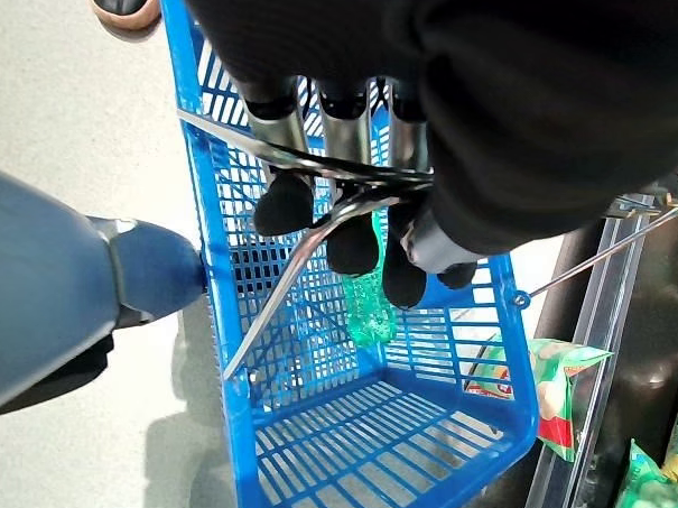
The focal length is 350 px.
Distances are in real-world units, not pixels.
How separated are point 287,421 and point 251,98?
1.203 ft

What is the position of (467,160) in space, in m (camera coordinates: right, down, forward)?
(0.023, -0.017, 0.063)

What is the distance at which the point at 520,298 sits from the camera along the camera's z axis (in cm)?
33.0

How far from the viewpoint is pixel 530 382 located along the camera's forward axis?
1.026 feet

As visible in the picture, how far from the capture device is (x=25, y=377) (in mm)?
130

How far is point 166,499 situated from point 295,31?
0.649 m

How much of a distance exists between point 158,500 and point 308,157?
0.610 meters

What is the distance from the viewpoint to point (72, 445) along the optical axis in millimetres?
492

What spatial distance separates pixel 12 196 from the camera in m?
0.140

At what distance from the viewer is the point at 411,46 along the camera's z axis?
63 mm

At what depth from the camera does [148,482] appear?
50.8cm

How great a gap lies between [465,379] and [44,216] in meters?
0.385

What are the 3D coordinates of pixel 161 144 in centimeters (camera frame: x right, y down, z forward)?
(-27.5, -17.0, 57.0)

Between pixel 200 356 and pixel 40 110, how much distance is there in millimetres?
421

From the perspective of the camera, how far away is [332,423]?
1.223 feet

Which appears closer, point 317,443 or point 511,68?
point 511,68

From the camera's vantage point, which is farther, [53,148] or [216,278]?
[53,148]

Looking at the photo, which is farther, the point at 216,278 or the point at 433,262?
the point at 216,278

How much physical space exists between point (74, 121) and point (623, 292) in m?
0.900

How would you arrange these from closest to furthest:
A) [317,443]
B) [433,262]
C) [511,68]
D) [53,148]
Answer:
[511,68] → [433,262] → [317,443] → [53,148]

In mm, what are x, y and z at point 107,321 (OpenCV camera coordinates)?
(-118, 35, 182)

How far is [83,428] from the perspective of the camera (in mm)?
499

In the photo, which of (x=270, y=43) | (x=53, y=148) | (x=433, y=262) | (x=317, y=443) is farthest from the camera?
(x=53, y=148)
